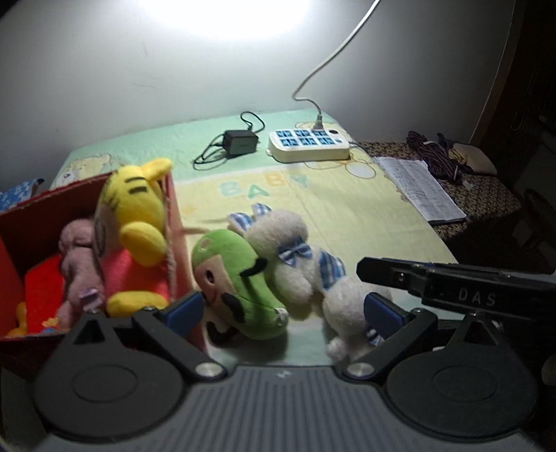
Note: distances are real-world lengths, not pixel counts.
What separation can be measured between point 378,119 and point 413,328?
91.8cm

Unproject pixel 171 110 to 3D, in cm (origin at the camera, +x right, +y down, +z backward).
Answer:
(-30.6, -32.0, -58.3)

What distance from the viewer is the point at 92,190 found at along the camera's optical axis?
24.5 centimetres

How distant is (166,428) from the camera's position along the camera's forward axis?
37mm

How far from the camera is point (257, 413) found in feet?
0.148

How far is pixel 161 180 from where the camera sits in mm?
235

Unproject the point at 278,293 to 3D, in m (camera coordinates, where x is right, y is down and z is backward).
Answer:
(-0.009, 0.075, -0.303)

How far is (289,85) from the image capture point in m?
0.649

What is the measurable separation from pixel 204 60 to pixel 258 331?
61.8 cm

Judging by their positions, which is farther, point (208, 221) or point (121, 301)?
point (208, 221)

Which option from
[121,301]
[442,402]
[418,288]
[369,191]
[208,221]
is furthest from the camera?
[369,191]

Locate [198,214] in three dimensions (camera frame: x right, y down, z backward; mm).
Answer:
(-140, -27, -397)

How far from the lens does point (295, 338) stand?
10.93 inches

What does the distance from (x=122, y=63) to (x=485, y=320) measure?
0.742 meters

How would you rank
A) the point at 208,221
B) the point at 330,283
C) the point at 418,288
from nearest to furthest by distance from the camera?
1. the point at 418,288
2. the point at 330,283
3. the point at 208,221

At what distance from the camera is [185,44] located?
1.539ft

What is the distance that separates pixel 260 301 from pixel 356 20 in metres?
0.758

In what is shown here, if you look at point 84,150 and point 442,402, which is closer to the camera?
point 442,402

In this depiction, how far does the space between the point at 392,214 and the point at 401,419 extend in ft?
1.435

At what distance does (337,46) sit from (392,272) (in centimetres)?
70.6

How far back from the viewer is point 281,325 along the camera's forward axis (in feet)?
0.825

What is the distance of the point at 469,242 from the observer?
0.717m

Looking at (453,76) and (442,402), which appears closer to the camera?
(442,402)
